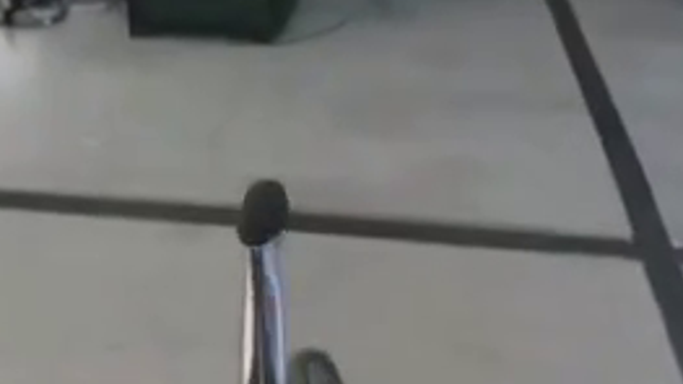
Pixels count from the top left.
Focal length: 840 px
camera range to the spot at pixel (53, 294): 1537 millimeters
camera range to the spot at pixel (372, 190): 1918 millimeters
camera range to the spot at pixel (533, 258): 1761 millimeters
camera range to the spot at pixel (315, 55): 2474 millimeters
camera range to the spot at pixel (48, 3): 2680 millimeters
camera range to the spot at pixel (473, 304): 1622 millimeters
